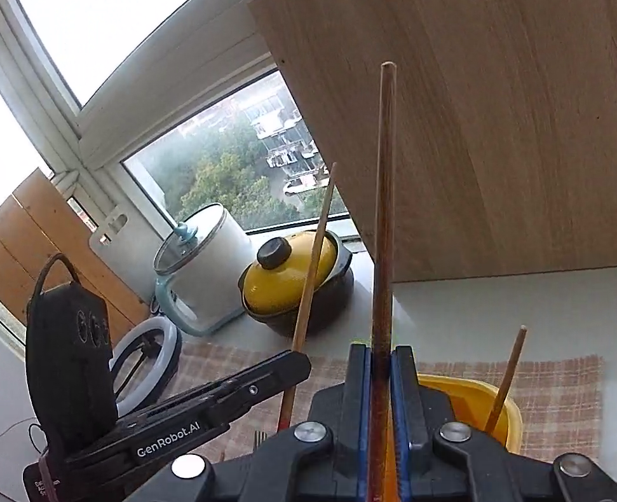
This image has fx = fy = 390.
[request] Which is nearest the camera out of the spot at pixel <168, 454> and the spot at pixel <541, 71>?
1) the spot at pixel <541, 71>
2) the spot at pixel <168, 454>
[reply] 2
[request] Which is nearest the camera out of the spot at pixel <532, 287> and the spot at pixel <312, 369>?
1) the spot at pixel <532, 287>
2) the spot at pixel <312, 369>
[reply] 1
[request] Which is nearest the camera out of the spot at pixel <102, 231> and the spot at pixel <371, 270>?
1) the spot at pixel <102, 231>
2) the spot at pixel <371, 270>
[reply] 2
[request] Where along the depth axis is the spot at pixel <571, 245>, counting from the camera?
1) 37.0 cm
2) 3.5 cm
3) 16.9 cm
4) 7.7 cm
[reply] 1
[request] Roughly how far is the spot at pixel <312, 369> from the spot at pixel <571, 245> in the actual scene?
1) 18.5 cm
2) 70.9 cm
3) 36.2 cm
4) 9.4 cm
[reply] 3
